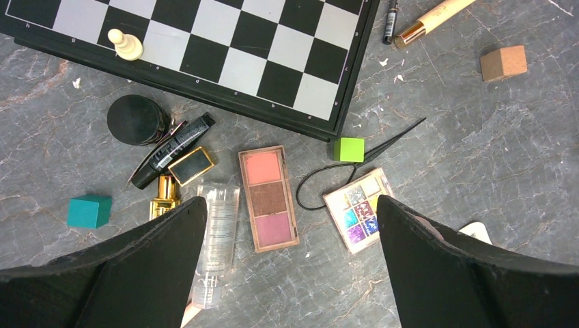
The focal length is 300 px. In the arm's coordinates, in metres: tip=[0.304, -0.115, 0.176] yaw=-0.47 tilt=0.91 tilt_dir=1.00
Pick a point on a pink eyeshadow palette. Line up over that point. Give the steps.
Pink eyeshadow palette: at (268, 198)
Where the gripper would land: (272, 185)
Gap right in the image ≈ -0.003 m
Gap up in the image ≈ -0.013 m
Image right, in the arm's axes = (cos(yaw), sin(yaw)) = (cos(-0.47), sin(-0.47)) = (0.892, -0.453)
Image up, in the arm's axes = (-sin(yaw), cos(yaw)) = (0.453, 0.892)
Move = gap right × image right + gap up × image up = -0.003 × (0.892, -0.453) + (-0.013) × (0.453, 0.892) = (-0.009, -0.010) m
Goal = tip + move = (0.304, -0.115) + (-0.009, -0.010) = (0.295, -0.125) m
Length of the move = √((-0.009)² + (-0.010)²) = 0.013 m
Lined up before the move (within 0.02 m)? 0.013 < 0.02, so yes
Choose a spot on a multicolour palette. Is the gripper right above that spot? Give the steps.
Multicolour palette: at (358, 209)
Where the gripper would land: (272, 185)
Gap right in the image ≈ 0.093 m
Gap up in the image ≈ -0.027 m
Image right, in the arm's axes = (cos(yaw), sin(yaw)) = (cos(-0.47), sin(-0.47)) = (0.892, -0.453)
Image up, in the arm's axes = (-sin(yaw), cos(yaw)) = (0.453, 0.892)
Move = gap right × image right + gap up × image up = 0.093 × (0.892, -0.453) + (-0.027) × (0.453, 0.892) = (0.071, -0.066) m
Goal = tip + move = (0.304, -0.115) + (0.071, -0.066) = (0.375, -0.181) m
Length of the move = √(0.071² + (-0.066)²) = 0.097 m
Lined up (within 0.02 m)? 0.097 ≥ 0.02, so no
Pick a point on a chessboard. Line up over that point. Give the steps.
Chessboard: at (225, 55)
Where the gripper would land: (272, 185)
Gap right in the image ≈ -0.044 m
Gap up in the image ≈ 0.120 m
Image right, in the arm's axes = (cos(yaw), sin(yaw)) = (cos(-0.47), sin(-0.47)) = (0.892, -0.453)
Image up, in the arm's axes = (-sin(yaw), cos(yaw)) = (0.453, 0.892)
Move = gap right × image right + gap up × image up = -0.044 × (0.892, -0.453) + 0.120 × (0.453, 0.892) = (0.015, 0.127) m
Goal = tip + move = (0.304, -0.115) + (0.015, 0.127) = (0.319, 0.012) m
Length of the move = √(0.015² + 0.127²) = 0.128 m
Lined up before the move (within 0.02 m)? 0.128 ≥ 0.02, so no
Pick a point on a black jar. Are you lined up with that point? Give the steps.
Black jar: at (137, 119)
Where the gripper would land: (272, 185)
Gap right in the image ≈ -0.121 m
Gap up in the image ≈ 0.061 m
Image right, in the arm's axes = (cos(yaw), sin(yaw)) = (cos(-0.47), sin(-0.47)) = (0.892, -0.453)
Image up, in the arm's axes = (-sin(yaw), cos(yaw)) = (0.453, 0.892)
Move = gap right × image right + gap up × image up = -0.121 × (0.892, -0.453) + 0.061 × (0.453, 0.892) = (-0.080, 0.109) m
Goal = tip + move = (0.304, -0.115) + (-0.080, 0.109) = (0.224, -0.006) m
Length of the move = √((-0.080)² + 0.109²) = 0.135 m
Lined up (within 0.02 m)? 0.135 ≥ 0.02, so no
